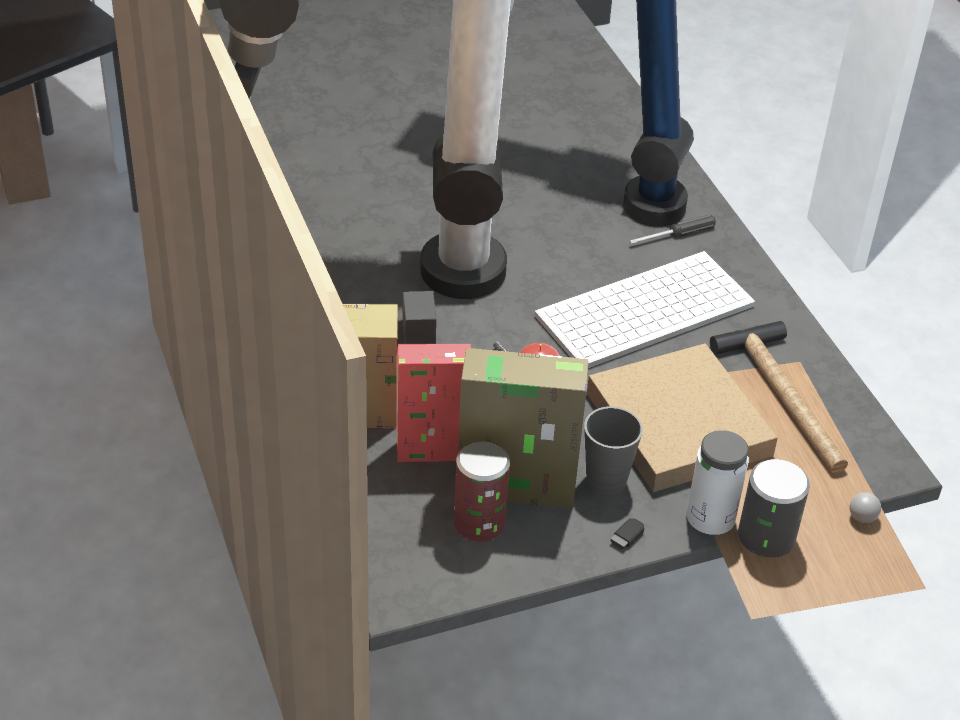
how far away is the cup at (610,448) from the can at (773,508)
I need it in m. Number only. 0.22
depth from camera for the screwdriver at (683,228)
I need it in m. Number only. 2.55
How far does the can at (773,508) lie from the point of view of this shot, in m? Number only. 2.03
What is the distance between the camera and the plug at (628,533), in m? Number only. 2.10
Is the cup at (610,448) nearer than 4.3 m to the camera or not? Yes
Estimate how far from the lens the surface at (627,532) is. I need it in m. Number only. 2.10
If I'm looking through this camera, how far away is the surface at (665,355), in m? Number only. 2.31
